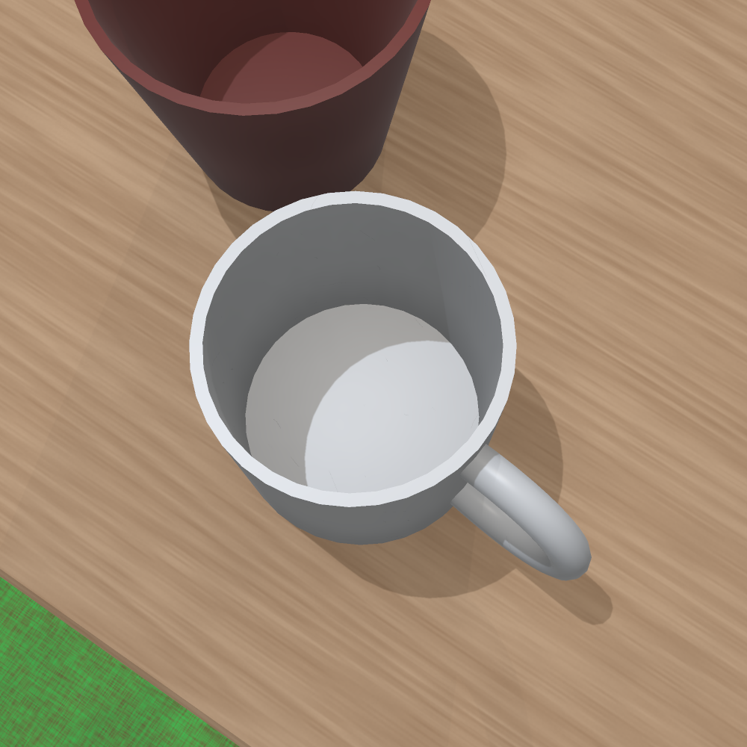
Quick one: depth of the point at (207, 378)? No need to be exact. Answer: 263 mm
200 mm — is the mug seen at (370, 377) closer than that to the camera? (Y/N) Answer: N
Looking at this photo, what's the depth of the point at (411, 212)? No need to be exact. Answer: 268 mm
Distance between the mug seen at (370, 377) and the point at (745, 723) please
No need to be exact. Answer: 140 mm
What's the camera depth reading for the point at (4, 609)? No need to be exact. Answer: 1201 mm
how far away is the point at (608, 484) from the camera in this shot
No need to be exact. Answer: 334 mm
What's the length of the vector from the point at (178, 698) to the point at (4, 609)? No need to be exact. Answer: 949 mm
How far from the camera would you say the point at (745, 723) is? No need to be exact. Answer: 317 mm
